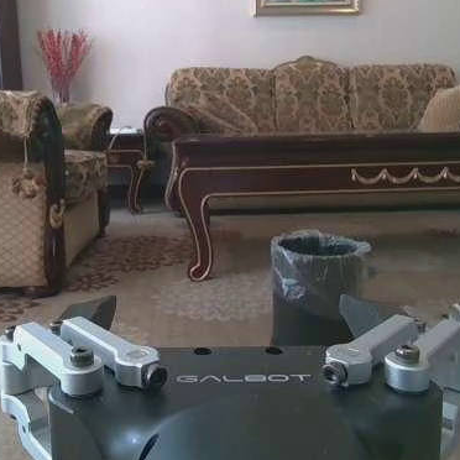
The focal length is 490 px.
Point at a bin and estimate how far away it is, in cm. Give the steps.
Position in the image: (315, 280)
Edges: (272, 286), (361, 288)
Apparent size = √((361 − 272)² + (288 − 286)²) = 89 px
Real size ≈ 20.1 cm
Distance from the camera = focal length × real size / apparent size = 490 × 20.1 / 89 = 110.7 cm
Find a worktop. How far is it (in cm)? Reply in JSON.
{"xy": [387, 167], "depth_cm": 169.2}
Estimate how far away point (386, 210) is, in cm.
295.0
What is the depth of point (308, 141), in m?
1.65
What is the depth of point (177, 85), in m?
3.42
